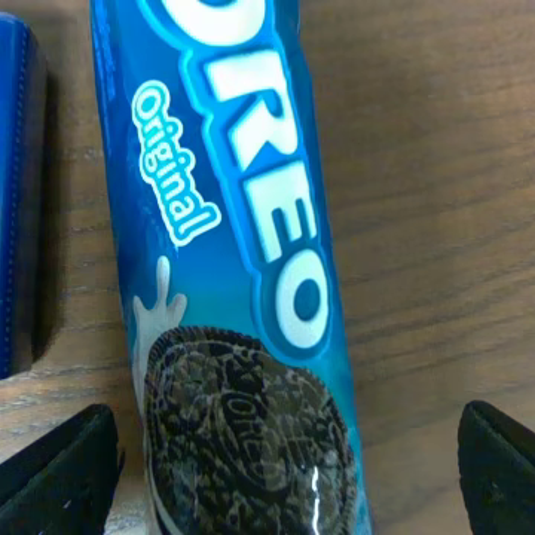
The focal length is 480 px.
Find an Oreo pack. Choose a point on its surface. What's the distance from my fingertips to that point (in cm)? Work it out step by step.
Where the fingertips would meet: pixel (280, 441), depth ≈ 9.5 cm
Oreo pack: pixel (231, 302), depth ≈ 8.1 cm
Ahead = object depth - fingertip depth = 8.1 - 9.5 = -1.4 cm
Right of the fingertips ≈ -0.8 cm
Down from the fingertips ≈ -2.9 cm
Straight-line distance = √(ahead² + right² + down²) = √((-1.4)² + (-0.8)² + (-2.9)²) = 3.3 cm
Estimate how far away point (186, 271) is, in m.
0.082
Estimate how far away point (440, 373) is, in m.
0.128
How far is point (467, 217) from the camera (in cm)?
13.5
